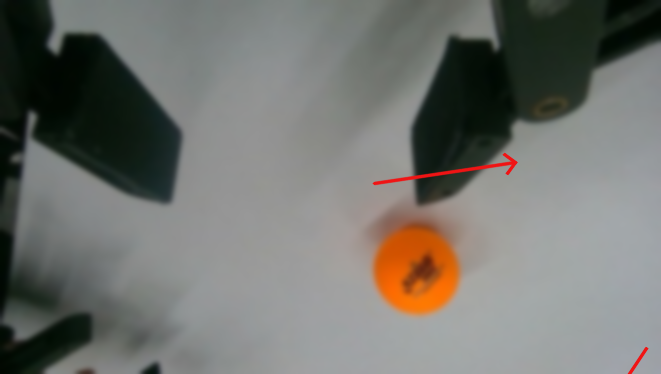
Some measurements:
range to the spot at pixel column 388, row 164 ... 15.6 centimeters.
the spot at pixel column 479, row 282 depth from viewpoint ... 18.5 centimeters.
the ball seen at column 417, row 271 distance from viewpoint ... 14.3 centimeters.
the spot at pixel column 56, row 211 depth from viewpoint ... 22.0 centimeters.
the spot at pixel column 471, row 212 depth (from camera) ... 16.2 centimeters.
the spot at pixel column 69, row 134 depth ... 6.6 centimeters.
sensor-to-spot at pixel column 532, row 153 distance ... 14.1 centimeters.
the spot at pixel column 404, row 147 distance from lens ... 15.1 centimeters.
